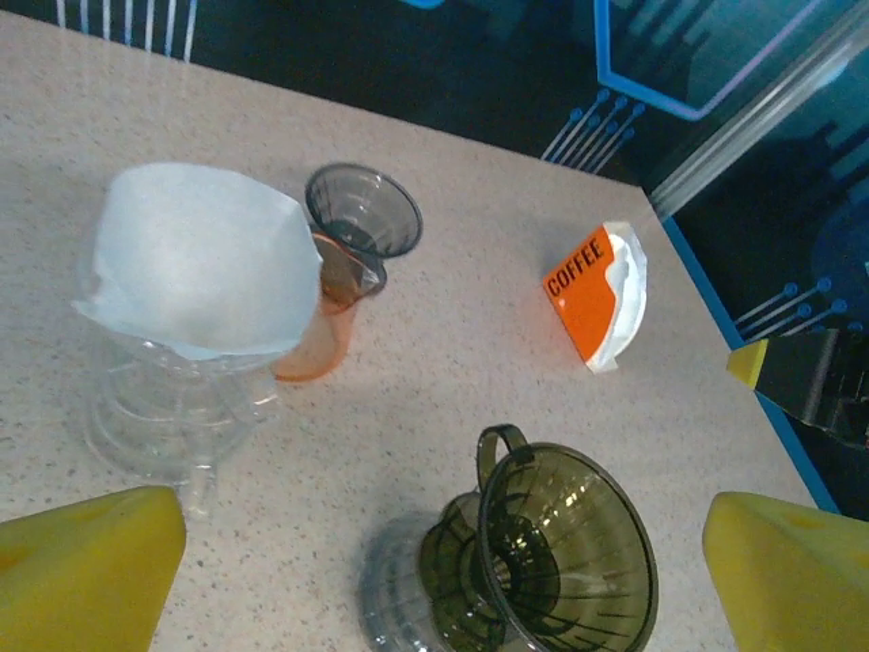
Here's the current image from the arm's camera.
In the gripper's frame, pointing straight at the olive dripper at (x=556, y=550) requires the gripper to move down.
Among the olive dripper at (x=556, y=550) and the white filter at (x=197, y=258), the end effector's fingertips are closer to the white filter.
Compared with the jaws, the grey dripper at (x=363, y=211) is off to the left.
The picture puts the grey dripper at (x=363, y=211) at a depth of 489 mm.
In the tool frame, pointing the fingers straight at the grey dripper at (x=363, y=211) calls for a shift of 75 mm to the left and 56 mm down.
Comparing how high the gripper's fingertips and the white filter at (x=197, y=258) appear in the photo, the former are lower.
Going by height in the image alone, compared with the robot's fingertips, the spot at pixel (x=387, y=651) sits lower.
